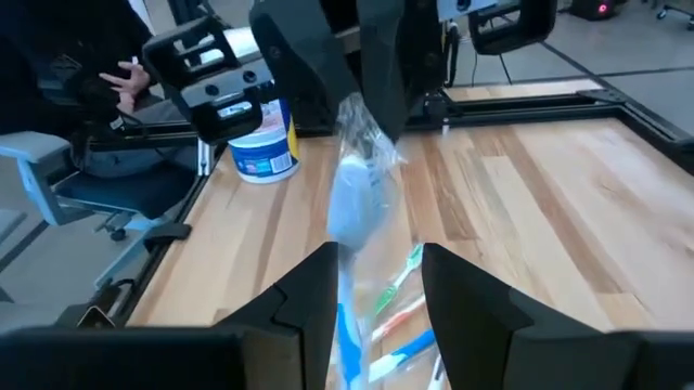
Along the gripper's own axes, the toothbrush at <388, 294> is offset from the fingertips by 3.3 cm to the right, 17.4 cm down and 22.0 cm forward.
